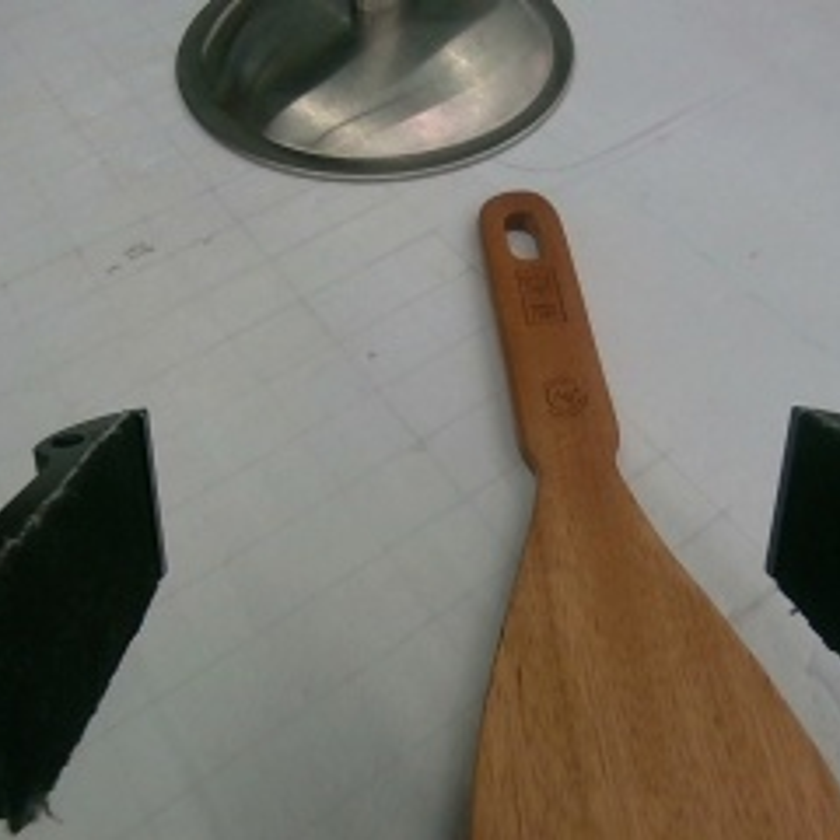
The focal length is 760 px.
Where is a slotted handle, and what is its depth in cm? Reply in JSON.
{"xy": [558, 379], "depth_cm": 19.3}
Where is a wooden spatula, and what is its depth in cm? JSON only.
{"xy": [645, 743], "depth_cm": 14.7}
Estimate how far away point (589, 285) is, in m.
0.222
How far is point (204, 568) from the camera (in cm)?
17.9
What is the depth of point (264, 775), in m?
0.155
